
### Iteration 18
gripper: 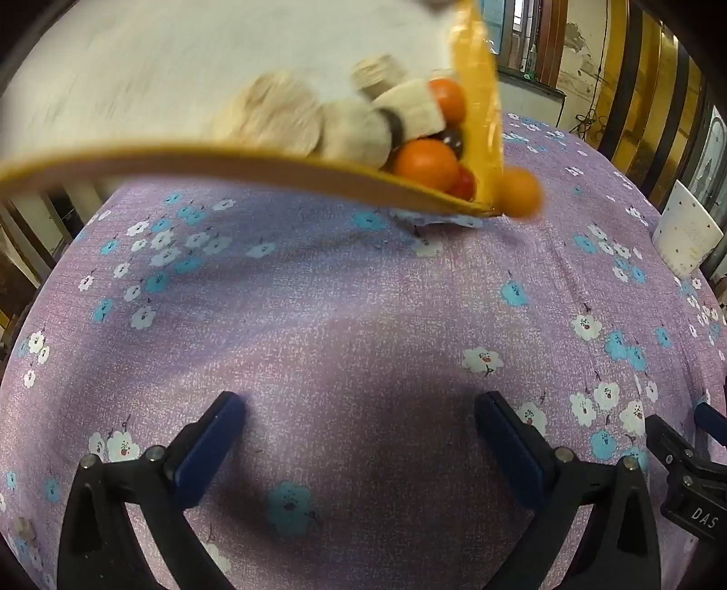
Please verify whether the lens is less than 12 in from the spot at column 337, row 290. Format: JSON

{"result": true}

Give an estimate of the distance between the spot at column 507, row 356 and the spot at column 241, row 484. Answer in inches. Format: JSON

{"result_in": 5.2}

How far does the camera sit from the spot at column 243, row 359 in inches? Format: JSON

{"result_in": 4.8}

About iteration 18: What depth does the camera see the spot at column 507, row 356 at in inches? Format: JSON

{"result_in": 4.8}


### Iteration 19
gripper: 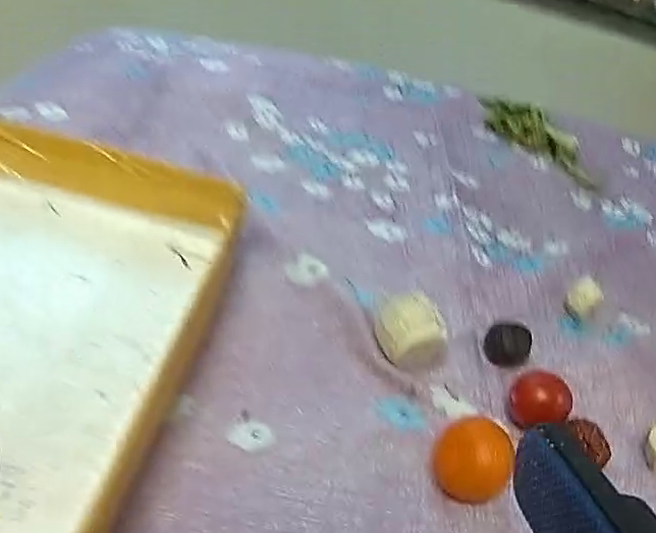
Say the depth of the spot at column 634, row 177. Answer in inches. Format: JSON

{"result_in": 24.1}

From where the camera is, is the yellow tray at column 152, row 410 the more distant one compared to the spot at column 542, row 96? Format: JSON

{"result": false}

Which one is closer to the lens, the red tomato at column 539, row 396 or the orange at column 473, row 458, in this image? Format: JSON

{"result": "orange"}


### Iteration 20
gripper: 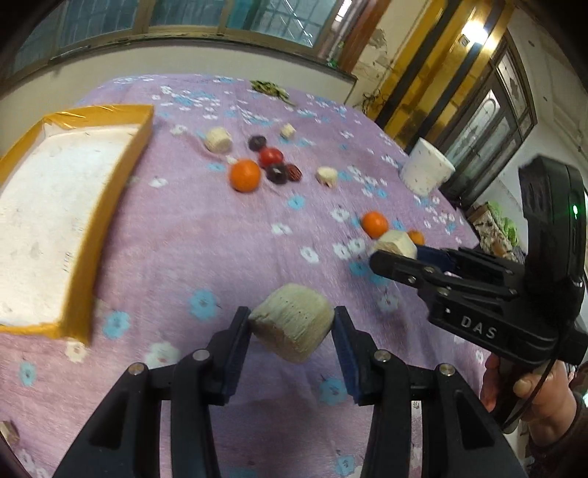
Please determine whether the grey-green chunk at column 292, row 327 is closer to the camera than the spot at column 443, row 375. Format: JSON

{"result": false}


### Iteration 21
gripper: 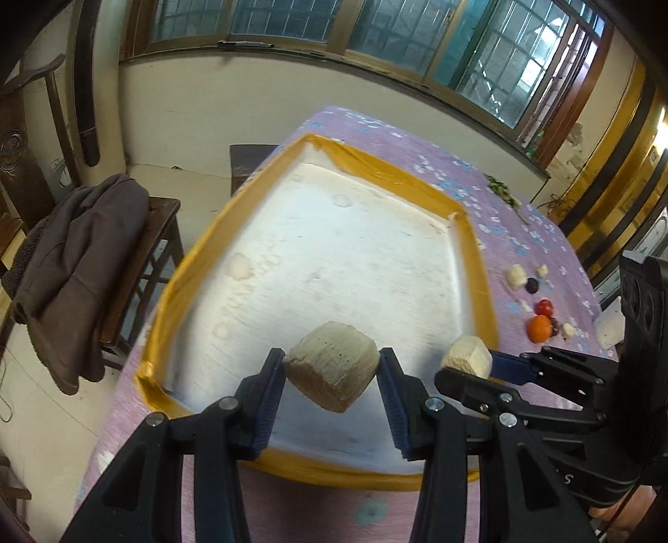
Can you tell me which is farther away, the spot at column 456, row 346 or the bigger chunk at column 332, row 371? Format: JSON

{"result": "spot at column 456, row 346"}

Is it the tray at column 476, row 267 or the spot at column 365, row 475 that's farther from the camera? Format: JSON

{"result": "tray at column 476, row 267"}

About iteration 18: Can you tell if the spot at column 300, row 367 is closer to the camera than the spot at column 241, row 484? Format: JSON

{"result": false}

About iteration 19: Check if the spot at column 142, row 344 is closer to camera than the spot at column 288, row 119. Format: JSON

{"result": true}

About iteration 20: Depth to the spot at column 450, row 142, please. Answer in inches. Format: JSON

{"result_in": 73.7}

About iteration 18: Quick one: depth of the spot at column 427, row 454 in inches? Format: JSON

{"result_in": 3.9}

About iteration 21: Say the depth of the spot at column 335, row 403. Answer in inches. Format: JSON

{"result_in": 4.0}

